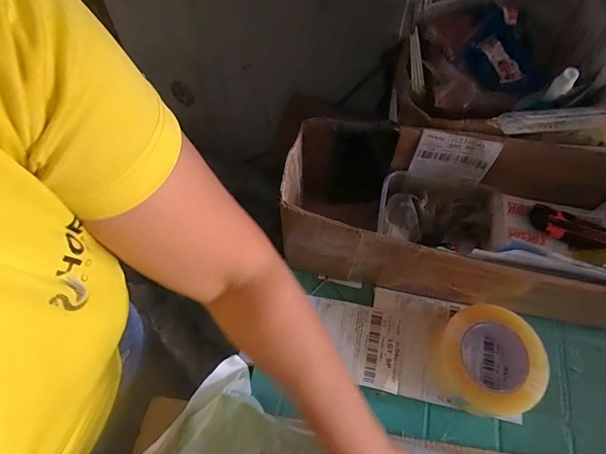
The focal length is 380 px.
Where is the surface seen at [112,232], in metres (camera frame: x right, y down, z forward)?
(-0.115, 0.003, 0.239)

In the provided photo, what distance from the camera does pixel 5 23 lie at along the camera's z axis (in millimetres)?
148

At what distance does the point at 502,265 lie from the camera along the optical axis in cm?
38.5

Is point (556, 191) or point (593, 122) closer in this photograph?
point (593, 122)

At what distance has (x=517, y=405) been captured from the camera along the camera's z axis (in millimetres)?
420

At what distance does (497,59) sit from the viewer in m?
0.451

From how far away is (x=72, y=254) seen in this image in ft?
0.698

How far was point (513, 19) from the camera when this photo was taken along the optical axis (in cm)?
47.5

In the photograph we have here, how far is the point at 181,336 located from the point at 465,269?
25.73 inches

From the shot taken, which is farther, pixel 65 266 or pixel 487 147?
pixel 487 147

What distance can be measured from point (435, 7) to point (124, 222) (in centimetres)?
48.6

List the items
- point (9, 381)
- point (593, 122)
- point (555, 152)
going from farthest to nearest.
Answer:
point (555, 152) → point (593, 122) → point (9, 381)

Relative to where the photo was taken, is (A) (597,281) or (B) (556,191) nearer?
(A) (597,281)

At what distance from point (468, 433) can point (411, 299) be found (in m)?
0.171

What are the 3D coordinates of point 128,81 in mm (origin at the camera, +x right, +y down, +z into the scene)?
(-90, -75, 203)

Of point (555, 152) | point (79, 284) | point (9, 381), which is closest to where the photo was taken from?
point (9, 381)

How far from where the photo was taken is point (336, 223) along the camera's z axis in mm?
418

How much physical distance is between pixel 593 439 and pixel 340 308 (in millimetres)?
343

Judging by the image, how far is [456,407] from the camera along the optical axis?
1.519 feet

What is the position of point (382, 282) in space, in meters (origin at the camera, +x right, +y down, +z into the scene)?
(0.108, 0.075, 0.512)

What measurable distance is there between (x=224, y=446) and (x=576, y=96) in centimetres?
56.4

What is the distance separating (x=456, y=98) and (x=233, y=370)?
16.95 inches

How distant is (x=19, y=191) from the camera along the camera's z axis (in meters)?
0.178
